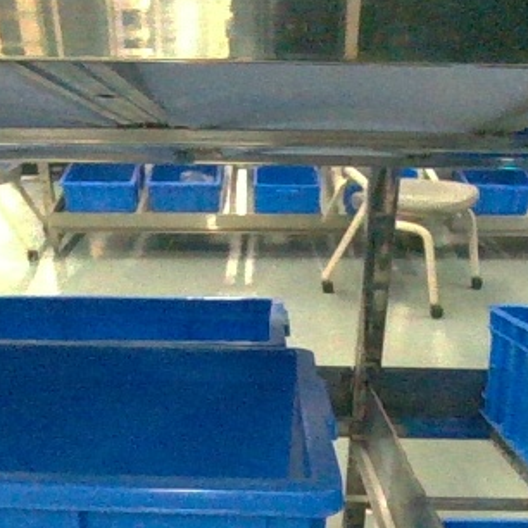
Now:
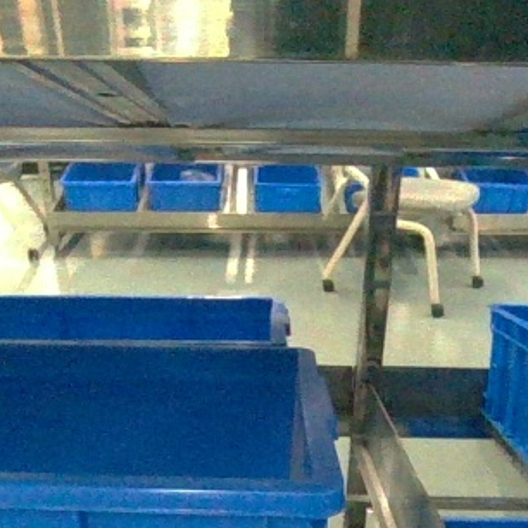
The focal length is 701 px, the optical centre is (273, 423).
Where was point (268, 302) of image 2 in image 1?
[267, 303]
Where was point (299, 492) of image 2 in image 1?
[298, 492]
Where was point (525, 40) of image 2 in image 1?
[522, 42]
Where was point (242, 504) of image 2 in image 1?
[241, 504]
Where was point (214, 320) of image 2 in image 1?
[214, 320]
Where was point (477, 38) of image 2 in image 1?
[474, 40]
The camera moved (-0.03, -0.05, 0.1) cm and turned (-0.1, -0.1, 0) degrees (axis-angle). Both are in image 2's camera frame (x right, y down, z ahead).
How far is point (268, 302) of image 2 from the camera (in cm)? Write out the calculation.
In image 1: (267, 303)
Lens distortion: small
Without the rotation = (267, 303) rotated by (0.1, 0.1, 0) degrees = (268, 302)
Shift in x = 268 - 268 = 0 px, too small to triangulate
Depth by eye ≈ 99.4 cm
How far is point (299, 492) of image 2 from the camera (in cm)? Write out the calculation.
In image 1: (298, 492)
Lens distortion: small
Without the rotation = (298, 492) rotated by (0.1, 0.1, 0) degrees = (299, 491)
Shift in y = 491 - 492 = -1 px, too small to triangulate
Depth by eye ≈ 35.3 cm
